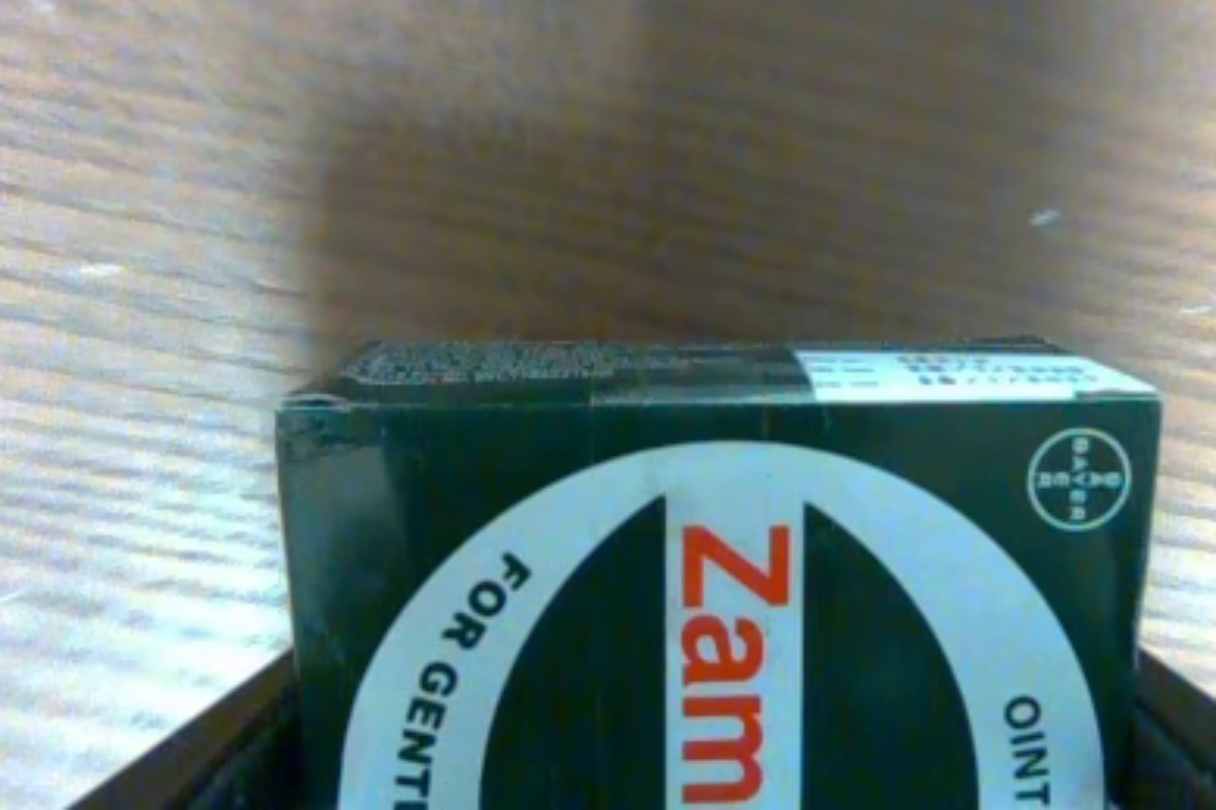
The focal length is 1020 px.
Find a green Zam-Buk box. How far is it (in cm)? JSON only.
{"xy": [717, 586], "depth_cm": 6.9}
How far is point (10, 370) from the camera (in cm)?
11.5
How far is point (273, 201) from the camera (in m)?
0.12
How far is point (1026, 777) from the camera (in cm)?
7.3
